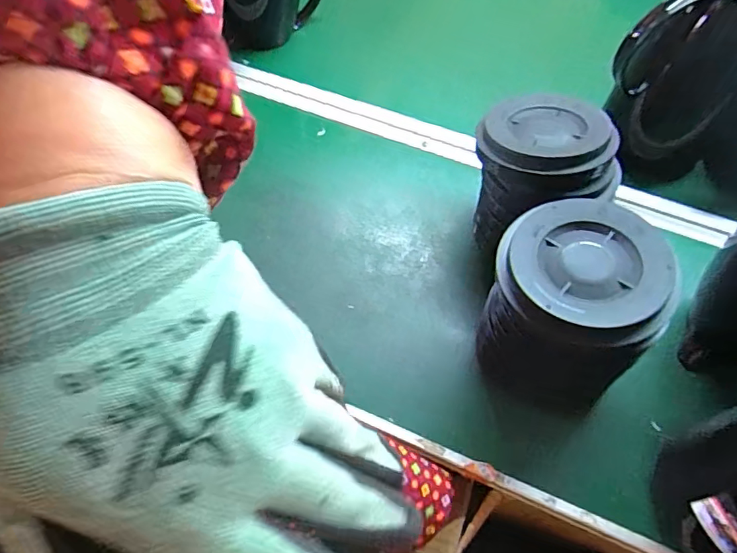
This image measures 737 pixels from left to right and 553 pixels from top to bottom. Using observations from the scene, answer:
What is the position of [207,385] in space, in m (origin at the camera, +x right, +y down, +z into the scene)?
(-0.042, 0.029, 0.130)

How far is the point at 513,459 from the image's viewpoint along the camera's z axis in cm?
41.2

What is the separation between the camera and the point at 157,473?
0.391 feet

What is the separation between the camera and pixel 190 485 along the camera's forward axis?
121 mm

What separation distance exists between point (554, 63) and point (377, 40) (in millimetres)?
402

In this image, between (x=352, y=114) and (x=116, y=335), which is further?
(x=352, y=114)

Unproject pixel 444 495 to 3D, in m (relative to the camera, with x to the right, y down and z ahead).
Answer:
(0.055, 0.159, 0.358)

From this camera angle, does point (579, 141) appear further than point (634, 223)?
Yes

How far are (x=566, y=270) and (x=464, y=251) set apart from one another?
174 millimetres

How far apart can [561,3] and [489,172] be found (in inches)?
26.71

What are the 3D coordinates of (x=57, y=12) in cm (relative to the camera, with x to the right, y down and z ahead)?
(-8.8, -7.4, 13.9)

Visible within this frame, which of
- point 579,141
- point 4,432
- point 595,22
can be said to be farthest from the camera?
point 595,22

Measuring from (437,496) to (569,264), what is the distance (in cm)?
19.2

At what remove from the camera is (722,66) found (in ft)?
1.765

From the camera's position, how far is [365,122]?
62.9 cm

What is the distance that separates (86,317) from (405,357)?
363 millimetres

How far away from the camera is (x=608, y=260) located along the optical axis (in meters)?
0.353

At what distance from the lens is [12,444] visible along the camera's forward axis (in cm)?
11.3

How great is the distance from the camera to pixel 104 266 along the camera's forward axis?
0.419 ft

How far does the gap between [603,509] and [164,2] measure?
17.36 inches

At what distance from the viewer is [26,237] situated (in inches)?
4.74

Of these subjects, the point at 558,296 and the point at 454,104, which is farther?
the point at 454,104

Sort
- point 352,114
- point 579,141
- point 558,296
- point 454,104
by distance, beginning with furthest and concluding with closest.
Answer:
point 454,104, point 352,114, point 579,141, point 558,296
